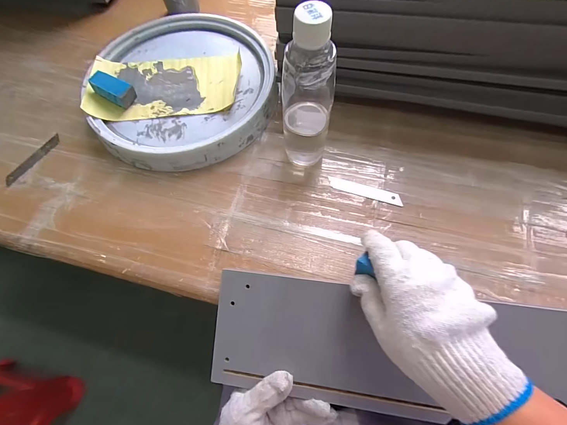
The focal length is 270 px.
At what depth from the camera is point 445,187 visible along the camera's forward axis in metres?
0.37

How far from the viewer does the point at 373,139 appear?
40.8 centimetres

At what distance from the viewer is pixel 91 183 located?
0.39 m

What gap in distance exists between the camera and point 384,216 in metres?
0.36

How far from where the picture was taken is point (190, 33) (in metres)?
0.48

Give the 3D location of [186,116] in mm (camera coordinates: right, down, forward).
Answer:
(-146, -143, 411)

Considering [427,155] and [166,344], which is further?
[166,344]

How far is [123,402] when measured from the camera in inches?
39.04

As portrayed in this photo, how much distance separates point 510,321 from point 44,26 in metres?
1.01

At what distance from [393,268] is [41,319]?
4.389ft

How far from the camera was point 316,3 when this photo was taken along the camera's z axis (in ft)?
0.77

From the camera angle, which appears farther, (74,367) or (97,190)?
(74,367)

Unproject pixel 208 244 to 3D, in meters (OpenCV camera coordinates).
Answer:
(-0.097, 0.041, 0.349)

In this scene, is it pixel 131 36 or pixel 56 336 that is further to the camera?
pixel 56 336

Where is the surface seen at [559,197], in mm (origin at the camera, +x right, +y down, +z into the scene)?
(367, -20, 373)

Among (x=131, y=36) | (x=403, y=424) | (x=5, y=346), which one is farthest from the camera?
(x=5, y=346)

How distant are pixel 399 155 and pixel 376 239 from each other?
0.19 meters

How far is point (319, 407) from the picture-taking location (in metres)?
0.28

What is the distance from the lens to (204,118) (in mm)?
409

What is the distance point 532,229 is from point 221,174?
410 millimetres

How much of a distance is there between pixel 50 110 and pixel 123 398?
1.04m

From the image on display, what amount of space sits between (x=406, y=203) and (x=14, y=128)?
0.61 meters

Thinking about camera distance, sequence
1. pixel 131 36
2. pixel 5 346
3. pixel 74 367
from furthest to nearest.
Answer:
1. pixel 74 367
2. pixel 5 346
3. pixel 131 36
